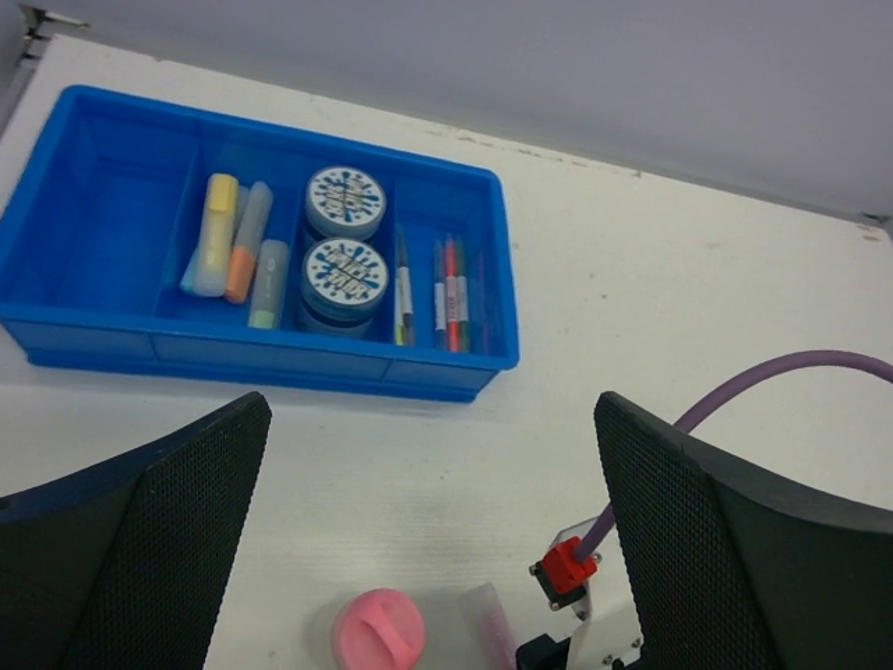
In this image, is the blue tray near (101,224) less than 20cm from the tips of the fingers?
no
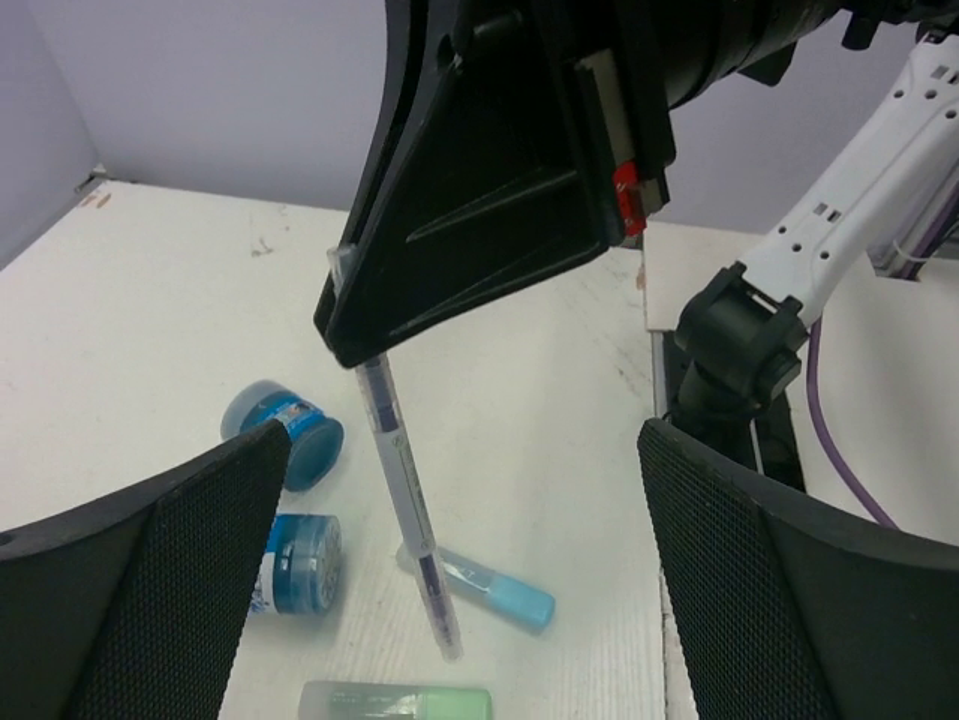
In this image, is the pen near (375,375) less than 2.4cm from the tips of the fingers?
no
